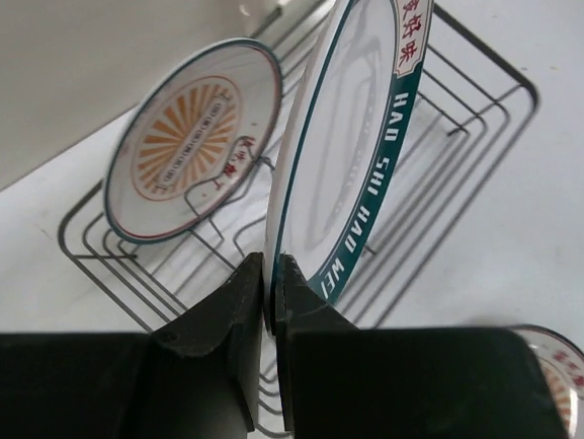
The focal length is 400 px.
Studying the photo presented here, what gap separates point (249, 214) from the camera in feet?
1.447

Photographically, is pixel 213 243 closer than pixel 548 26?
Yes

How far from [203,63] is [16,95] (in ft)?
0.594

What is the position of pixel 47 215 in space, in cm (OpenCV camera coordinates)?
(-26.3, -0.4, 41.6)

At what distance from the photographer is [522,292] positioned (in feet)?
1.532

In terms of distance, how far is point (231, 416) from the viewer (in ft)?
0.219

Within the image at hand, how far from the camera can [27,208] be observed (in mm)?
415

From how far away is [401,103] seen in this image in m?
0.233

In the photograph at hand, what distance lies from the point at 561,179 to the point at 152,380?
59.2cm

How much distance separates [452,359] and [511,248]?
0.511m

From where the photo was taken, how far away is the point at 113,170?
27.5cm

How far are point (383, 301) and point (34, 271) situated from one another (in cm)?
37.3

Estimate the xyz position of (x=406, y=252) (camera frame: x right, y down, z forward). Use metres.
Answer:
(0.131, 0.038, 0.458)

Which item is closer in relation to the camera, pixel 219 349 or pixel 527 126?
pixel 219 349

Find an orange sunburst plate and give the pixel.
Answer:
(192, 142)

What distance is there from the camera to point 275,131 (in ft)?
1.498

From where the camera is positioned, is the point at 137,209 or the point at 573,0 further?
the point at 573,0

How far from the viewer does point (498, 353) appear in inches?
1.29
